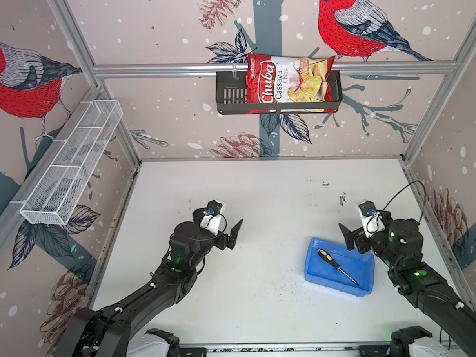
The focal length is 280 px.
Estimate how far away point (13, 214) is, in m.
0.622
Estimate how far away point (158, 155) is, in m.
1.265
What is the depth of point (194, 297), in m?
0.868
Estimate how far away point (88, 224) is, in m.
0.950
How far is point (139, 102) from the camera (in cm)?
106.9
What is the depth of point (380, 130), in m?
1.176
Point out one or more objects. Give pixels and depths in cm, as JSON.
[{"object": "black yellow screwdriver", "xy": [326, 256], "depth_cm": 91.9}, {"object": "white wire mesh shelf", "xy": [67, 176], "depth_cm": 76.3}]
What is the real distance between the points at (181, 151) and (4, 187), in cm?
65.8
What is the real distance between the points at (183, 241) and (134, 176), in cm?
72.2
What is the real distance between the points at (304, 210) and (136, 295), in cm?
68.2
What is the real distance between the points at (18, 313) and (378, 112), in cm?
126.0
